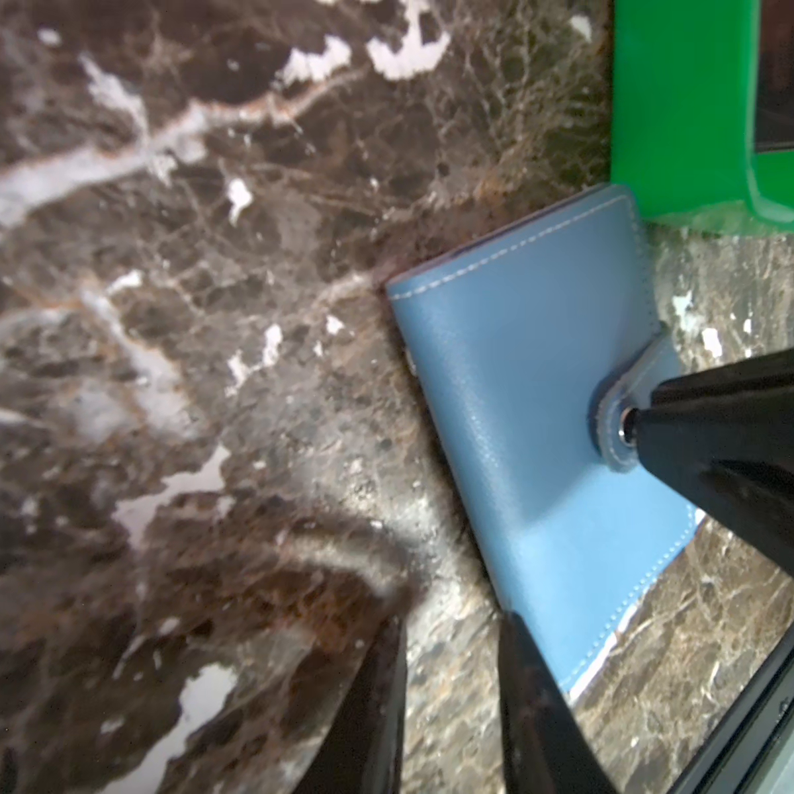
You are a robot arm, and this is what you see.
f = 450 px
Please report the distance between the lens and the slate-blue leather-like card holder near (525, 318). Measure in centimetres. Leave out the unit.
Answer: 9.7
my fingertips and the green tray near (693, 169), less than 26 centimeters apart?
Answer: yes
What's the image-vertical offset of the slate-blue leather-like card holder from the gripper's line in the wrist camera? Measure in centimetres.
Answer: 5.6 up
Sideways adjustment for the slate-blue leather-like card holder? Measure in centimetres.
Answer: 1.8 right
